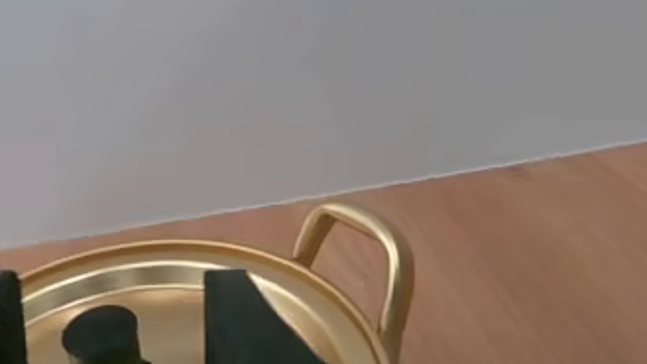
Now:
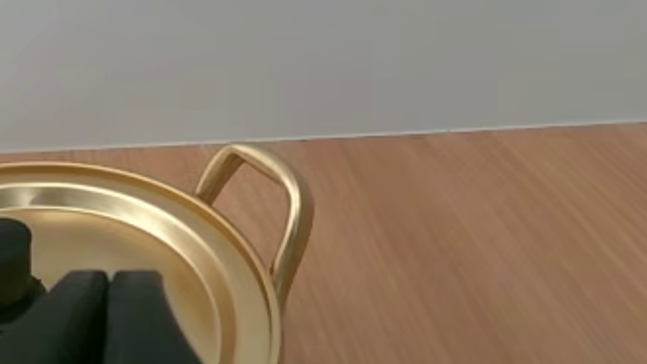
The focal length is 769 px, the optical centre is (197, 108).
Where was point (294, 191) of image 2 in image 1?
[390, 246]
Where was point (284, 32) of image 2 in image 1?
[361, 82]
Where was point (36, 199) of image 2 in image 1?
[139, 280]
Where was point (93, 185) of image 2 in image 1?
[192, 260]
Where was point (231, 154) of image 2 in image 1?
[322, 214]
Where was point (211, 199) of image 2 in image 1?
[309, 261]
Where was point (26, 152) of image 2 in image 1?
[123, 232]
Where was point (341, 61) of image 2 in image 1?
[423, 103]
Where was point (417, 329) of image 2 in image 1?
out of view
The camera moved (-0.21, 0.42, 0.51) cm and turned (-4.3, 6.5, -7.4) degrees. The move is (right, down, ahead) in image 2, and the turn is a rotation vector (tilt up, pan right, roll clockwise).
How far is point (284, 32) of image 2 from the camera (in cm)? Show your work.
Same point in image 1: (361, 82)
Lens distortion: small
Corrected for the turn = (361, 82) rotated by (4.3, -6.5, 7.4) degrees = (278, 41)
Disparity in y = 41 - 32 = 9 px, too small to triangulate
Depth ≈ 42.7 cm
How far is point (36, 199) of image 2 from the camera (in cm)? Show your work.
Same point in image 1: (139, 280)
Lens distortion: small
Corrected for the turn = (139, 280) rotated by (4.3, -6.5, 7.4) degrees = (34, 208)
Disparity in y = 208 - 199 = 9 px, too small to triangulate
Depth ≈ 27.6 cm
